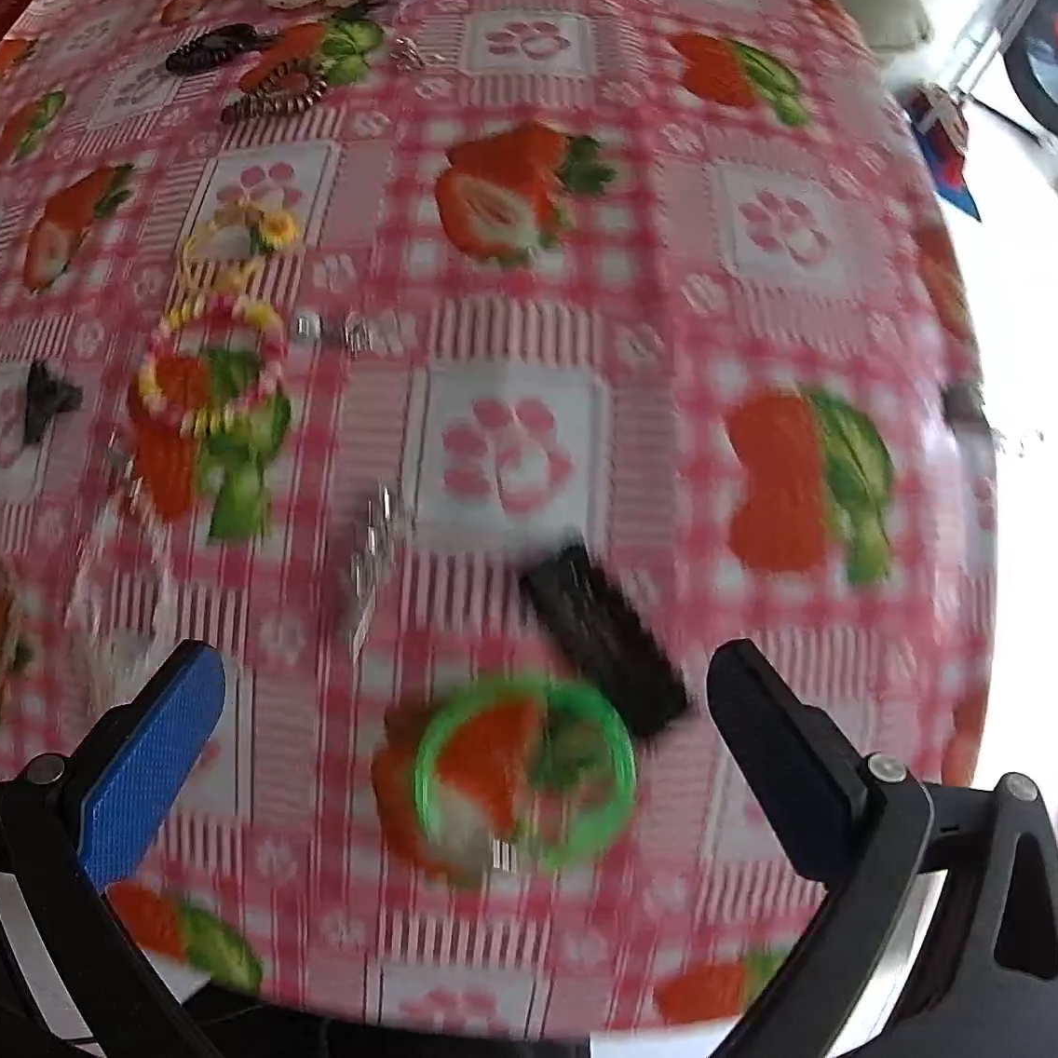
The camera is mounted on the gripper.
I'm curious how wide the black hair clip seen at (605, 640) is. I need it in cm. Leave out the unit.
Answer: 3.0
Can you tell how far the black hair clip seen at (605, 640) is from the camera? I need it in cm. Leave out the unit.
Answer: 18.8
